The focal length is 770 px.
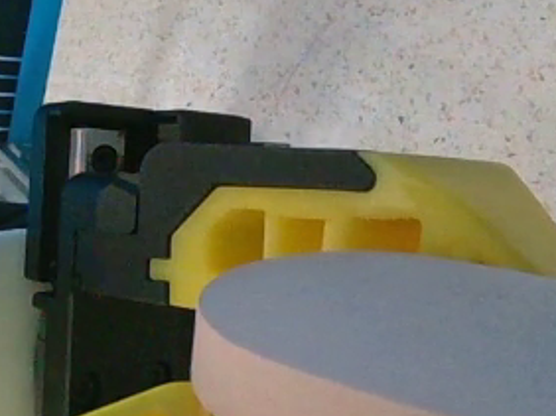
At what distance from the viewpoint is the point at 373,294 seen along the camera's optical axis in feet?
0.277

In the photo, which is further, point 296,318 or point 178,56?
point 178,56

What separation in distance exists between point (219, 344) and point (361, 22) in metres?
0.370

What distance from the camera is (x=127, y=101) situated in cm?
59.4

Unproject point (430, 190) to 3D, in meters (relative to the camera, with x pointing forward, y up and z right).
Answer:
(0.102, 0.002, 0.020)

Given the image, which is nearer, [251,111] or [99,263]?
[99,263]

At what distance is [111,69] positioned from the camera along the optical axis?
0.610 m

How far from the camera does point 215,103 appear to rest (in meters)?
0.519

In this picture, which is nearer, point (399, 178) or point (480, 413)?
point (480, 413)

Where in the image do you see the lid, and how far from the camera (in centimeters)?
(519, 403), 6.2 centimeters

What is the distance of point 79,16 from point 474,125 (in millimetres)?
393

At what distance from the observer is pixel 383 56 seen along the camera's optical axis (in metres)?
0.413

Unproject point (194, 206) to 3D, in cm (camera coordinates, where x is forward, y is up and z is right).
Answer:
(12.6, 0.1, -1.4)

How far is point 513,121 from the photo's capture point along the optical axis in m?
0.360

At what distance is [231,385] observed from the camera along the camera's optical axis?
7.4 cm

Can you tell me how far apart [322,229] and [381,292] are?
0.028 metres

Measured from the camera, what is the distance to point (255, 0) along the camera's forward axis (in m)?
0.484

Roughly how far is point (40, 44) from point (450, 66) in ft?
1.531
